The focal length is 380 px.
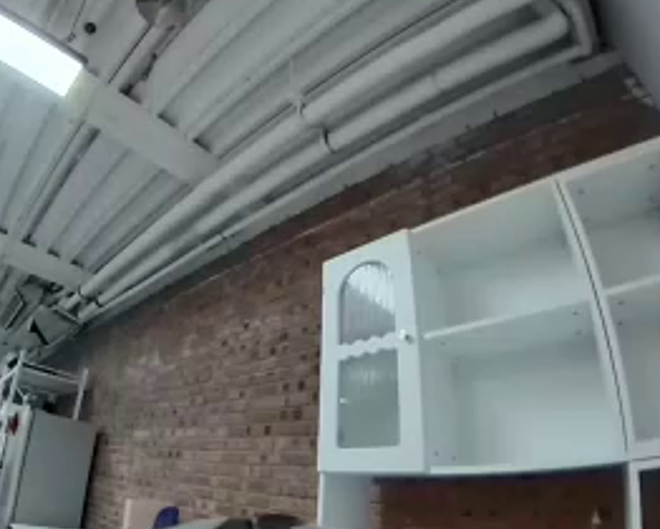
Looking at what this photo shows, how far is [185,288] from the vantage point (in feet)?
8.105

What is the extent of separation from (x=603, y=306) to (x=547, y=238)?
1.307 ft

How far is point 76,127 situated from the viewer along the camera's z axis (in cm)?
185.6

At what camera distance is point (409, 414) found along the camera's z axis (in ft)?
2.789

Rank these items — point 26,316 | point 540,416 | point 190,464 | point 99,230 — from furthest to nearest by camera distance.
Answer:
1. point 26,316
2. point 99,230
3. point 190,464
4. point 540,416

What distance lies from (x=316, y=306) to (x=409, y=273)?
2.283ft

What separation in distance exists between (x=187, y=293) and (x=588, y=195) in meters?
2.225

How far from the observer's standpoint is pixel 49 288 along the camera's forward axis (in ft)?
10.887

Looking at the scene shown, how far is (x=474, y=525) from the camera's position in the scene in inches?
35.39

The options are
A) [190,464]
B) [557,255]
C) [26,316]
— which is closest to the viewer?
[557,255]

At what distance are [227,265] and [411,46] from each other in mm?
1538

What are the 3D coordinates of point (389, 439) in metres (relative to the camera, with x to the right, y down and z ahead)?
(0.152, 0.412, 0.853)

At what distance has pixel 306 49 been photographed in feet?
5.505

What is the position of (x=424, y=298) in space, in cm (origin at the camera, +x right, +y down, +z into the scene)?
(26.0, 9.0, 104.6)

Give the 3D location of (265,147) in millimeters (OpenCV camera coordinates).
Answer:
(-268, -516, 1632)

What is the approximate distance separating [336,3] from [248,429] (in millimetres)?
1876

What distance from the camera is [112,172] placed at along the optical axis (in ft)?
7.207

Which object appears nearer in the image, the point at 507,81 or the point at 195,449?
the point at 507,81

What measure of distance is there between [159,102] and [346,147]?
101.0 cm

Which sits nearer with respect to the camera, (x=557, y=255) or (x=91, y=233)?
(x=557, y=255)

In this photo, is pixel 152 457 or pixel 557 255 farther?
pixel 152 457

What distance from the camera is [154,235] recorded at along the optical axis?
209.5 cm

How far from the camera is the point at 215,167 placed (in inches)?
85.33
